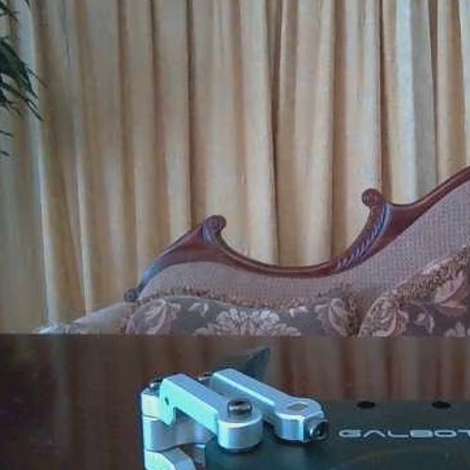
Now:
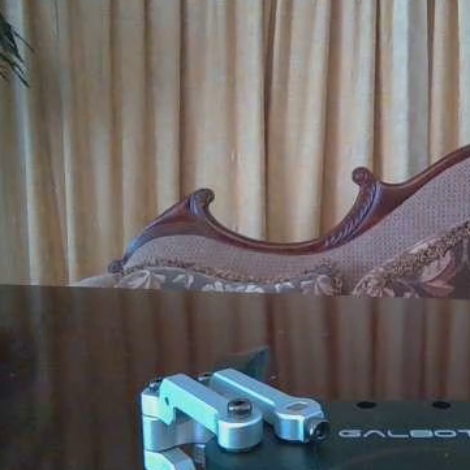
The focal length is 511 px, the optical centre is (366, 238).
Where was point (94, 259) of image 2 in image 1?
[109, 288]
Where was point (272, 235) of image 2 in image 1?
[284, 258]
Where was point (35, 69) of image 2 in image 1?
[48, 103]
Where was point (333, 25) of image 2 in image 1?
[338, 48]
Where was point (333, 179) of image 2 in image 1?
[343, 200]
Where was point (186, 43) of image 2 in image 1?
[194, 71]
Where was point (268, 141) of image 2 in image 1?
[277, 164]
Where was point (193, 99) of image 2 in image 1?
[202, 126]
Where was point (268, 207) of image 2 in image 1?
[279, 229]
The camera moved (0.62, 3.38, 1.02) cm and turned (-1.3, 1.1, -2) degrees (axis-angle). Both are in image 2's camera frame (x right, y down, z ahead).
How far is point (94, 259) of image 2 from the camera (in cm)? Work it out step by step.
Same point in image 1: (109, 288)
Lens distortion: small
With the camera's turn undone = (109, 288) rotated by (1.3, -1.1, 2) degrees = (96, 268)
Shift in y = 268 - 259 = 9 px, too small to triangulate
Depth ~ 237.7 cm
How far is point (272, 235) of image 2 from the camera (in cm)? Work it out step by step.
Same point in image 1: (284, 258)
Lens distortion: small
With the camera's turn undone = (284, 258) rotated by (1.3, -1.1, 2) degrees = (274, 243)
Shift in y = 243 - 235 = 8 px, too small to triangulate
Depth ~ 231.9 cm
